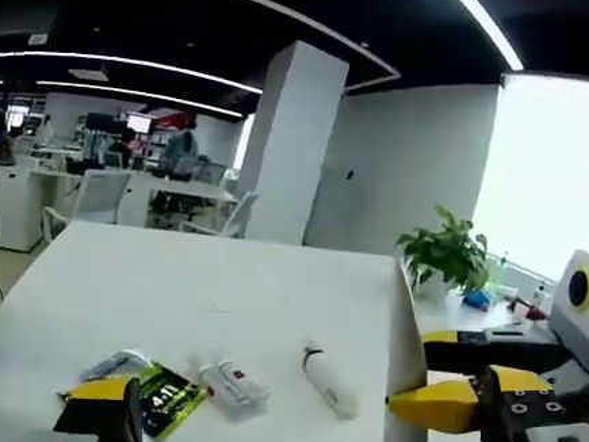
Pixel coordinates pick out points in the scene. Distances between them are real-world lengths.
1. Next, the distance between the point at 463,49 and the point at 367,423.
3.23 meters
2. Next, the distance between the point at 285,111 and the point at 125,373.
3.01 meters
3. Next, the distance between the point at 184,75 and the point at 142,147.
1.65 meters
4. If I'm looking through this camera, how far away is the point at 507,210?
2.02 meters
